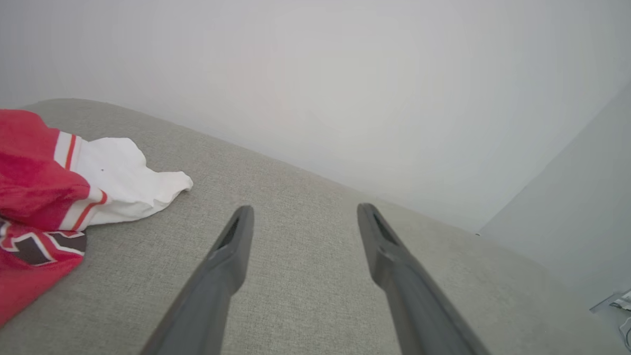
[request] Range to point [155, 281]? Roughly is fine.
[reply] 8 inches.
[request] Between point [194, 232] and point [236, 154], which is at greater depth?
[reply] Looks like point [236, 154].
[request] Next, the distance between point [555, 17] and point [146, 207]. Roughly is fine.
[reply] My estimate is 29 inches.
[request] Can you tell how far point [416, 182] is from the camera? Roughly is fine.
[reply] 26 inches from the camera.
[request] Depth reading at point [146, 207]? Roughly is fine.
[reply] 9 inches or so.
